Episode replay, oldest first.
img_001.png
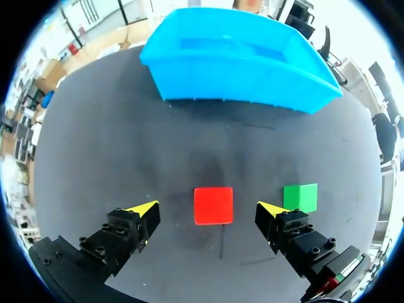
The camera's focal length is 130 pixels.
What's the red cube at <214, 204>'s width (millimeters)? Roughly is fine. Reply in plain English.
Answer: Around 30 mm, I'd say.
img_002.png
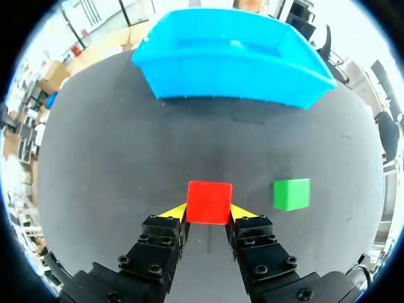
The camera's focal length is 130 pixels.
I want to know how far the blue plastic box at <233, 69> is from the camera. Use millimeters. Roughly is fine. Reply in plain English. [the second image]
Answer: It's about 105 mm away.
